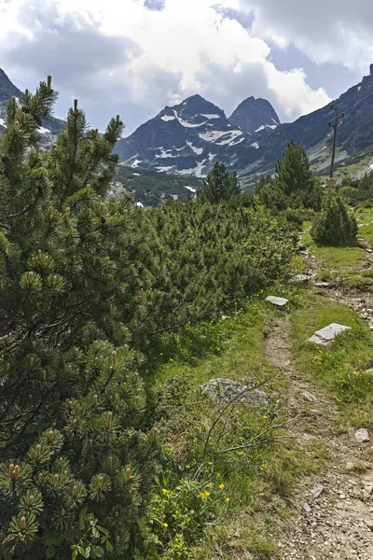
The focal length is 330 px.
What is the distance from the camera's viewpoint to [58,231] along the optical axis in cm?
363

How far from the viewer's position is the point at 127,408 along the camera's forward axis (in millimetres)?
3424

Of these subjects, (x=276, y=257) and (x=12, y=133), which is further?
(x=276, y=257)

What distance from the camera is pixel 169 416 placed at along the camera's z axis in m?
5.77

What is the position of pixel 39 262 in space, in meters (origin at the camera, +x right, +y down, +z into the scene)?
(-1.42, -0.17, 3.22)

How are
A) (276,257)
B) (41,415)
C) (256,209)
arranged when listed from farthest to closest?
(256,209)
(276,257)
(41,415)

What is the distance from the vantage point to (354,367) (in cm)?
739

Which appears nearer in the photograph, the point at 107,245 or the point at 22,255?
the point at 22,255

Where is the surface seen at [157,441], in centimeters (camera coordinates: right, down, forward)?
(-32, 174, 360)

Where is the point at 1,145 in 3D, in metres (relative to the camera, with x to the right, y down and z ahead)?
(-2.00, -1.45, 3.59)

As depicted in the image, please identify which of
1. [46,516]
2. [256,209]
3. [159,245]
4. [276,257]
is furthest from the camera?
[256,209]

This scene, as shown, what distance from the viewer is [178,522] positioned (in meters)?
4.02

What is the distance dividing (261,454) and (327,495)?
39.6 inches

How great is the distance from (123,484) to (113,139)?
15.1 ft

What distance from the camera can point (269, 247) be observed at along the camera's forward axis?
50.8 feet

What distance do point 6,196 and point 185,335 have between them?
6.30 meters

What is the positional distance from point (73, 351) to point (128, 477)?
54.7 inches

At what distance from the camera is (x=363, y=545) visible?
388 centimetres

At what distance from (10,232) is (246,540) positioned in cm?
437

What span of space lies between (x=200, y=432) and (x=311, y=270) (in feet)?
36.9

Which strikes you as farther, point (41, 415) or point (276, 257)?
point (276, 257)

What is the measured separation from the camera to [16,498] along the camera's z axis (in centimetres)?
275

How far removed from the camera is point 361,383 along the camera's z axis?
22.1ft
